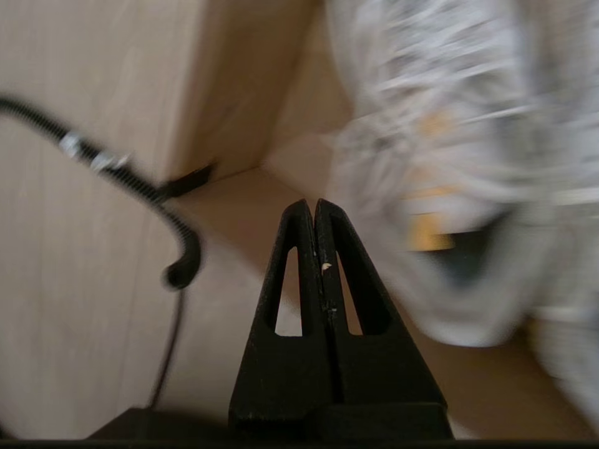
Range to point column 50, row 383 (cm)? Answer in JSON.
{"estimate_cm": 74.9}

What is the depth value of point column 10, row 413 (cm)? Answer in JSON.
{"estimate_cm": 90.7}

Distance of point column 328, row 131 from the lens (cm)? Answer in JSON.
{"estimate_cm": 28.9}

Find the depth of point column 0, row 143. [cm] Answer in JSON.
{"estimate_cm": 61.6}

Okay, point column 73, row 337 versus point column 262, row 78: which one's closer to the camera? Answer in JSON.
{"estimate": "point column 262, row 78"}

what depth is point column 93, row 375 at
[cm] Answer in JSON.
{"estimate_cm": 65.3}

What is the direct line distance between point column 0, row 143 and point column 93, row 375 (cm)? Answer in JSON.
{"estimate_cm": 40.9}

